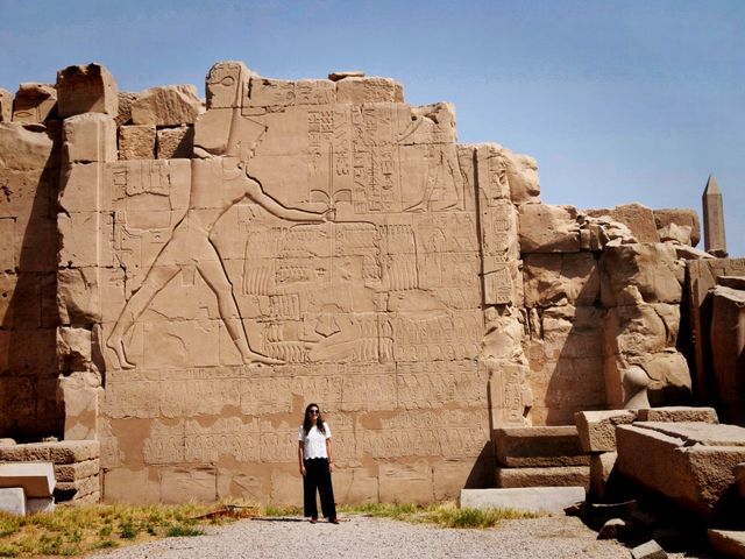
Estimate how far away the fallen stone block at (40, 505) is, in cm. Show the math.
Edge pixels: (26, 507), (55, 503)
Real span ≈ 31.5 cm
Span in the image = √((55 - 26)² + (507 - 503)²) = 29 px
Focal length ≈ 900 px
Depth = focal length × real span / span in the image = 900 × 31.5 / 29 = 977.6 cm
